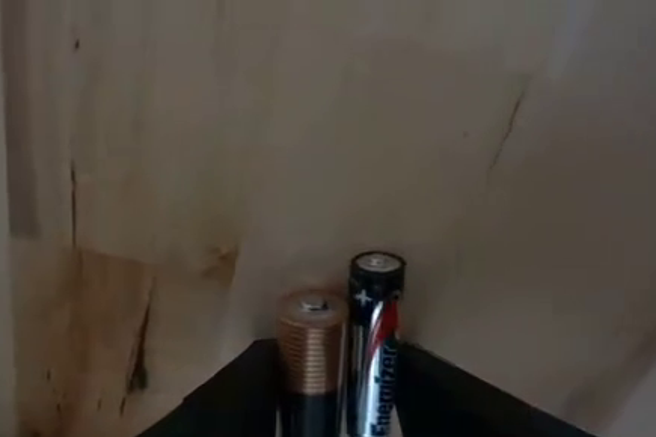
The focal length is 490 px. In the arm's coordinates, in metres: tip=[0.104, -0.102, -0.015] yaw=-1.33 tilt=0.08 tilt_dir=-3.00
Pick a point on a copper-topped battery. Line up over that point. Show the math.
Copper-topped battery: pixel (311, 395)
Spot straight below the gripper: (335, 360)
Offset right in the picture: about -0.006 m
Offset up in the picture: about 0.004 m
Picture right, in the arm's axes = (cos(yaw), sin(yaw)) = (cos(-1.33), sin(-1.33)) = (0.238, -0.971)
Picture up, in the arm's axes = (-sin(yaw), cos(yaw)) = (0.971, 0.238)
Move = offset right * picture right + offset up * picture up = -0.006 * (0.238, -0.971) + 0.004 * (0.971, 0.238) = (0.002, 0.007) m
Target = tip + move = (0.104, -0.102) + (0.002, 0.007) = (0.106, -0.095) m
Length of the move = sqrt(0.002^2 + 0.007^2) = 0.007 m
Lined up before the move (within 0.02 m)? 0.007 < 0.02, so yes
